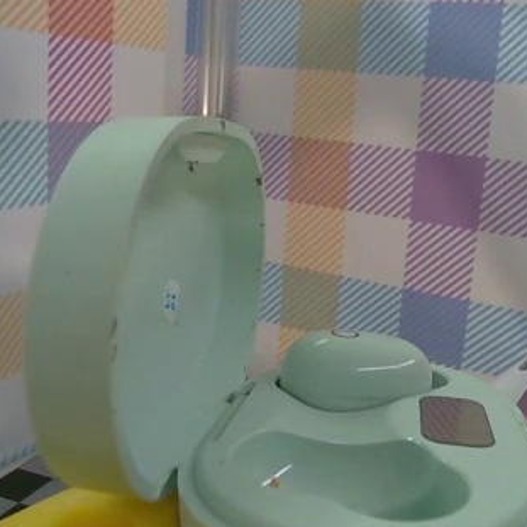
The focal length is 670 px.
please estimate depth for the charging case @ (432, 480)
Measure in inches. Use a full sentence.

From where the picture was taken, the charging case @ (432, 480) is about 2.7 inches away.

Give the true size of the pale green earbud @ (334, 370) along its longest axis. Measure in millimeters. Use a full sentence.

At full length, the pale green earbud @ (334, 370) measures close to 20 millimeters.

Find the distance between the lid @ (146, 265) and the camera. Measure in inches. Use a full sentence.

The estimated depth of the lid @ (146, 265) from the camera is 2.8 inches.

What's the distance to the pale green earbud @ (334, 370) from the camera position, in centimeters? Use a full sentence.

In camera coordinates, the pale green earbud @ (334, 370) has a depth of 8.4 centimeters.

